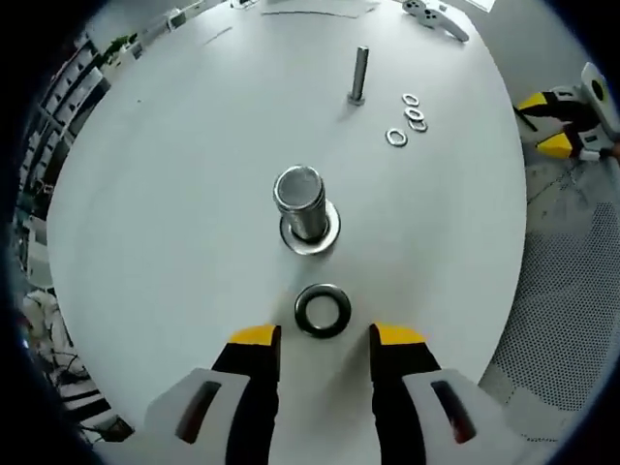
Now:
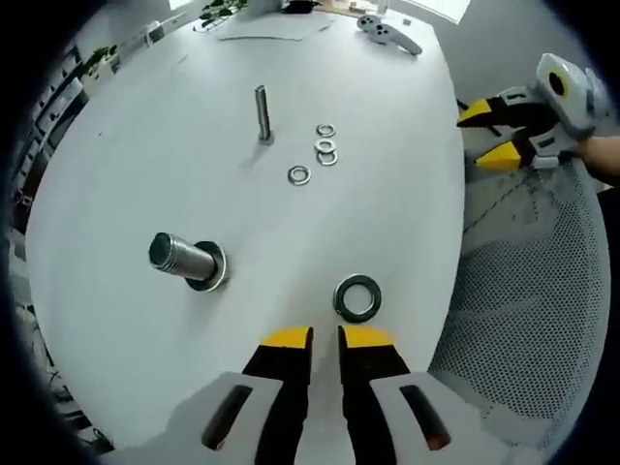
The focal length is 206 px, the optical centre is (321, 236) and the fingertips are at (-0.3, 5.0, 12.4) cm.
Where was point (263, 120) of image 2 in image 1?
[357, 79]
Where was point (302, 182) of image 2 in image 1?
[400, 145]
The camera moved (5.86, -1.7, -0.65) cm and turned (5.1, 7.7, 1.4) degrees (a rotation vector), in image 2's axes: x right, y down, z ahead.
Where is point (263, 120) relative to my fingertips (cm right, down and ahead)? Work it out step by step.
Same point in image 1: (357, 79)
Lens distortion: too large to triangulate
Depth by eye ≈ 15.1 cm
Right of the camera ≈ -5.1 cm
Down from the camera ≈ -9.9 cm
Offset = (right, down, depth) - fingertips = (-5.1, -9.9, 15.1) - (-0.3, 5.0, 12.4) = (-4.8, -14.9, 2.7) cm
If I closed now, would that point be between the fingertips? no
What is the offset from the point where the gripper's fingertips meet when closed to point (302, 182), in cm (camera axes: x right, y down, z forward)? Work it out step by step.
Same point in image 1: (400, 145)
Lens distortion: too large to triangulate
Depth by eye ≈ 16.8 cm
Right of the camera = (x - centre x) × depth / focal length = (302 - 321) × 16.8 / 206 = -1.5 cm
Down from the camera = (y - centre y) × depth / focal length = (182 - 236) × 16.8 / 206 = -4.4 cm
Offset = (right, down, depth) - fingertips = (-1.5, -4.4, 16.8) - (-0.3, 5.0, 12.4) = (-1.2, -9.4, 4.4) cm
If I closed now, would that point be between the fingertips? no
